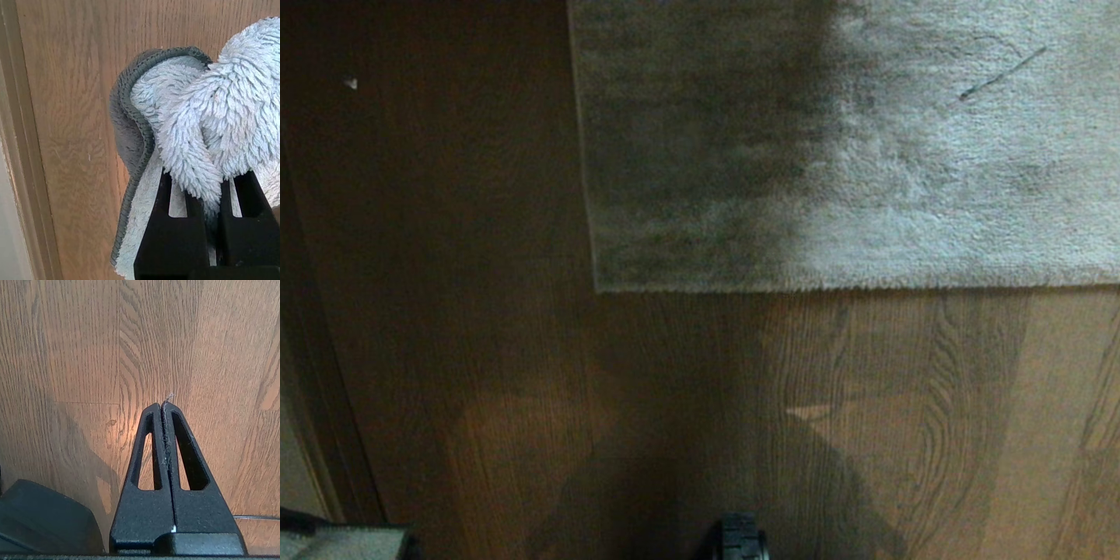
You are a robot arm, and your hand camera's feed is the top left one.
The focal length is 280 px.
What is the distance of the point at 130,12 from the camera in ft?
1.332

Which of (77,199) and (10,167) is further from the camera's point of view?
(77,199)

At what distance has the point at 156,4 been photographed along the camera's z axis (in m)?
0.396

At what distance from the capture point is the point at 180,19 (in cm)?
40.0

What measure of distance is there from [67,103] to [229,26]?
27.5 centimetres

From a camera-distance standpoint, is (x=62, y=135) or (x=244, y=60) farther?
(x=62, y=135)

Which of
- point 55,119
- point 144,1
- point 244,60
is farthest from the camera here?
point 55,119

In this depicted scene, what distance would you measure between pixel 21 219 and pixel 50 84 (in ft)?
0.760

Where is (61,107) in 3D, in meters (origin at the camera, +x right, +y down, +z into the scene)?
(-0.124, -0.053, 0.474)

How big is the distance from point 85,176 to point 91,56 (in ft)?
0.690

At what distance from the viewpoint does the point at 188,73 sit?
12.5 centimetres

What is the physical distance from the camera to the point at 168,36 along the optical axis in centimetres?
41.1

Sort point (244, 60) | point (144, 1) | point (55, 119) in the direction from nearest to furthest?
1. point (244, 60)
2. point (144, 1)
3. point (55, 119)

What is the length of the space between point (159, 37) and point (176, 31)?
2.5 centimetres

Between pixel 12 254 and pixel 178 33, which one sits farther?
pixel 12 254

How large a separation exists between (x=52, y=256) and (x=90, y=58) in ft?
1.337

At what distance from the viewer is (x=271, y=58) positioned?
99 mm

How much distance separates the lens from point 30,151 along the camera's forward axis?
0.478 m

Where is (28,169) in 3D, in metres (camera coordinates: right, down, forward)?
(-0.177, 0.047, 0.478)

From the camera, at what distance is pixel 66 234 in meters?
0.590

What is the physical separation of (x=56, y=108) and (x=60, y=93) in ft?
0.087

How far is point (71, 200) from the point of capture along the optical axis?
1.807 ft

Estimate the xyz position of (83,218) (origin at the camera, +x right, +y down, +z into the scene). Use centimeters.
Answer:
(-11.0, 15.4, 56.7)
